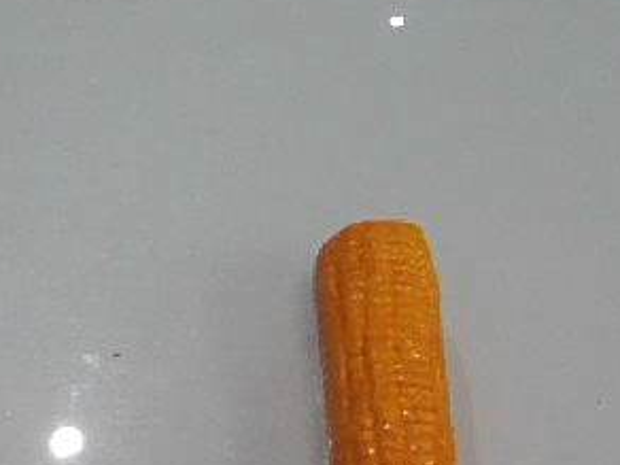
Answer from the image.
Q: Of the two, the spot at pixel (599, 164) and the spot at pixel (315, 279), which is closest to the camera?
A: The spot at pixel (315, 279)
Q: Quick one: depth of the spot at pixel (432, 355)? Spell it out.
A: Three hundred forty-one millimetres
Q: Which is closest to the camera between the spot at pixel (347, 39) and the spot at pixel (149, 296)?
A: The spot at pixel (149, 296)
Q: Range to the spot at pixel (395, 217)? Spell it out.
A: Four hundred thirty-three millimetres
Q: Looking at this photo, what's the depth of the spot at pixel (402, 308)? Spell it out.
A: Three hundred forty-seven millimetres
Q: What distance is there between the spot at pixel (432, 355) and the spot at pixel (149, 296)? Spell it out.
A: One hundred twenty-one millimetres
